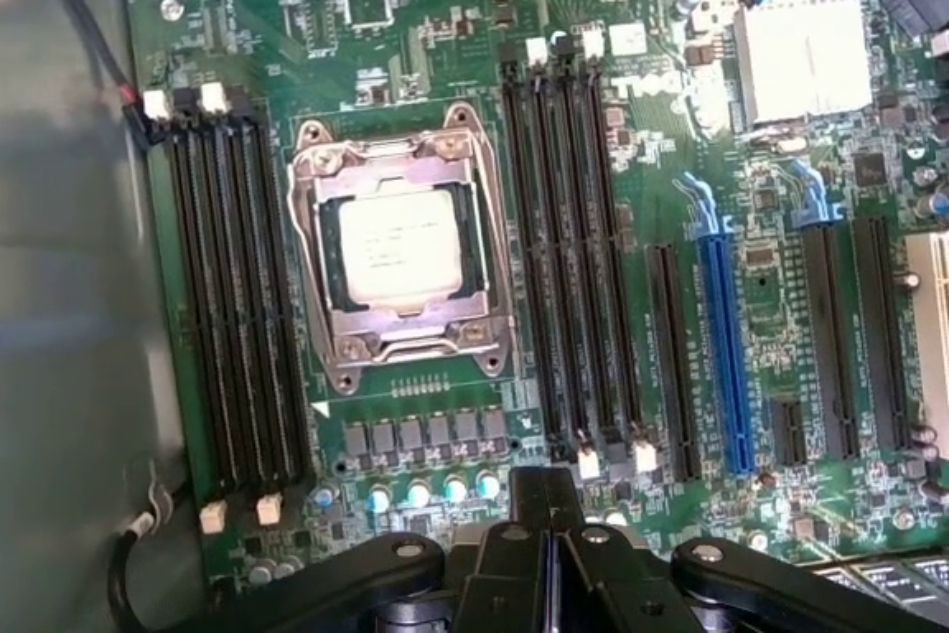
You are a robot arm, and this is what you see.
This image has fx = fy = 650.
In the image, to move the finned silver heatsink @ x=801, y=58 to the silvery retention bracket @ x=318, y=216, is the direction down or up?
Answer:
Down.
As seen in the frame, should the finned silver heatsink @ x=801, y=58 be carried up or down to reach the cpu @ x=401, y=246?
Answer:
Down.
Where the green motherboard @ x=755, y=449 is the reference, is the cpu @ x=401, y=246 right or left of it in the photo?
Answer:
Left.
